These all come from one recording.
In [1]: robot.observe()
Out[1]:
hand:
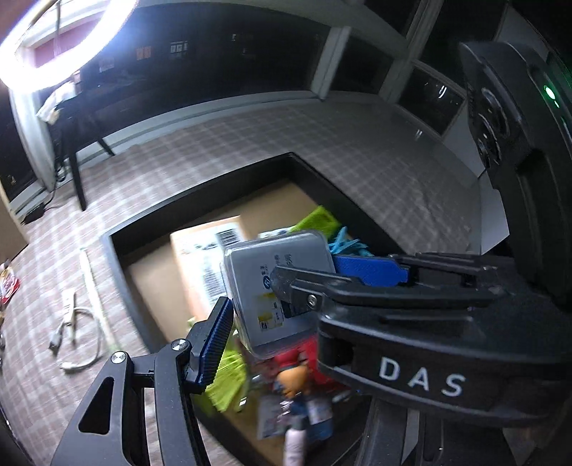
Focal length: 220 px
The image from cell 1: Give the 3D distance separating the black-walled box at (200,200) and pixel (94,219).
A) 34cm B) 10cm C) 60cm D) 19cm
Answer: D
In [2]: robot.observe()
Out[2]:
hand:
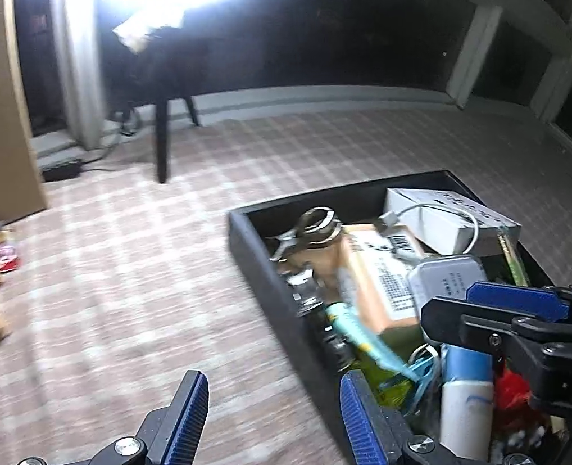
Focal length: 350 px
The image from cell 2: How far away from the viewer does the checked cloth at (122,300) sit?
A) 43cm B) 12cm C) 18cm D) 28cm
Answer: D
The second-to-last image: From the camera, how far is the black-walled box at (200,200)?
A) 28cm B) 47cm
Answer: A
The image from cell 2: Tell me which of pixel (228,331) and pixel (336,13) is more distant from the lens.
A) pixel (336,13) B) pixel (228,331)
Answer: A
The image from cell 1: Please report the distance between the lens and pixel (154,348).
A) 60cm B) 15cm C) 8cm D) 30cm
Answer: B
